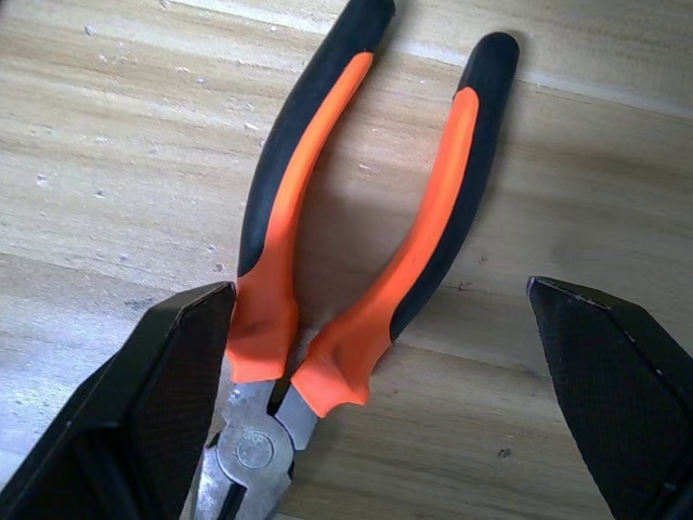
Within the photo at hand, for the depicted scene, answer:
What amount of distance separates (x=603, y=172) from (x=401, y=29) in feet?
0.223

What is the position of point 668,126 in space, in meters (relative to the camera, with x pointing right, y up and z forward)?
(0.089, 0.036, 0.116)

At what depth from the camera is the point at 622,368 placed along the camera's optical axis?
69 mm

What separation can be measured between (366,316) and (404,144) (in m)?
0.048

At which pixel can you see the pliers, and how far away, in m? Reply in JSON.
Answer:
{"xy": [407, 257], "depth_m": 0.102}

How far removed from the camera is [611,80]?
0.380 ft

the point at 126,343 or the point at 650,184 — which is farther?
the point at 650,184

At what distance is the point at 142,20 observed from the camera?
115 mm

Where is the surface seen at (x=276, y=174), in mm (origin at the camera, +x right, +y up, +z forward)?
(-16, 20, 101)

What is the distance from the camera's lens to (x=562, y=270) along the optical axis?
4.61 inches

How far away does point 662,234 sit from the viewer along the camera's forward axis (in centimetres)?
11.7

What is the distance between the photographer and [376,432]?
0.389ft

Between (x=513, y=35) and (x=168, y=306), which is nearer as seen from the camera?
(x=168, y=306)

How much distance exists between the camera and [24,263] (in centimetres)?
11.7

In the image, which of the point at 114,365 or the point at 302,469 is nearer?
the point at 114,365

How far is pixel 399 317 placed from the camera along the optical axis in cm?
10.2

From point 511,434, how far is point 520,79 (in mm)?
99

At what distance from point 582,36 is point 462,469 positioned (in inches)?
4.90
